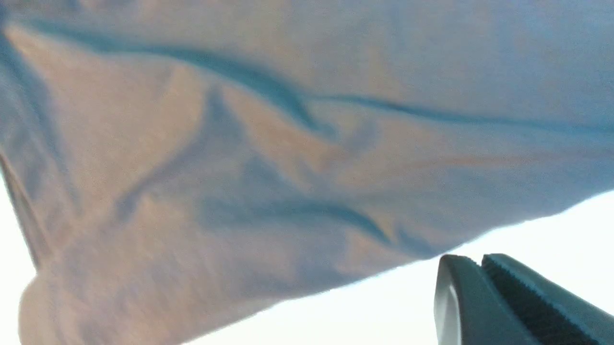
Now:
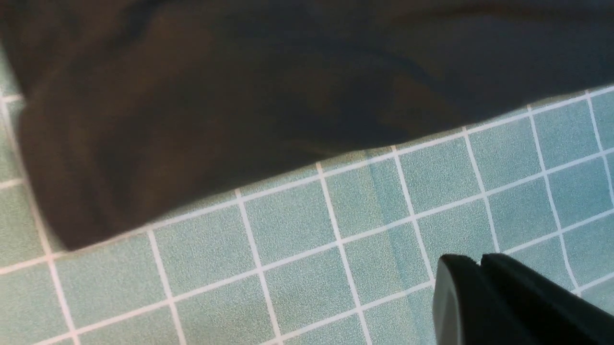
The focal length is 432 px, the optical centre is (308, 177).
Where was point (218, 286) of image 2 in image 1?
out of view
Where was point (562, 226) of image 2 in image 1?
hidden
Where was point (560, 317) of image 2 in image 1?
on the gripper
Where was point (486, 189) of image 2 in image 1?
hidden
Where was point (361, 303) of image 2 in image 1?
out of view
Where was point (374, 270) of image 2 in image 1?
out of view
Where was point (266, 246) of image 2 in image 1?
out of view
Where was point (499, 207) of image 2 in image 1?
hidden
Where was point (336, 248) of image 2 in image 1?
out of view
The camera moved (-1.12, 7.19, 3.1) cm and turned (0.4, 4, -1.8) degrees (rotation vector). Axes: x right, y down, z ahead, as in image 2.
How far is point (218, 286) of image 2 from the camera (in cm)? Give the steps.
Match in image 1: out of view, so can't triangulate
Depth ≈ 23.2 cm
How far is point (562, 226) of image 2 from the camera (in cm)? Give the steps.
Match in image 1: hidden, so can't triangulate
Depth ≈ 28.7 cm
